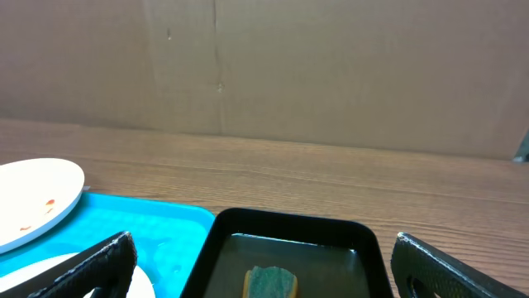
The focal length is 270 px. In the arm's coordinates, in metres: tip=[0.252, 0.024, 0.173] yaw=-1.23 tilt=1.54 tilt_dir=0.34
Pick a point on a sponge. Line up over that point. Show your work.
Sponge: at (270, 282)
Where the gripper would land: below the picture
Error right in the picture ≈ 0.013 m
Error up in the picture ≈ 0.103 m
Picture right, in the arm's axes = (cos(yaw), sin(yaw)) = (cos(-1.23), sin(-1.23)) = (0.334, -0.942)
Picture up, in the arm's axes = (-sin(yaw), cos(yaw)) = (0.942, 0.334)
Move = error right × picture right + error up × picture up = 0.013 × (0.334, -0.942) + 0.103 × (0.942, 0.334) = (0.101, 0.022) m
New position = tip + move = (0.252, 0.024) + (0.101, 0.022) = (0.353, 0.046) m
Distance to move = √(0.101² + 0.022²) = 0.103 m
Lined up already (within 0.02 m)? 0.103 ≥ 0.02, so no
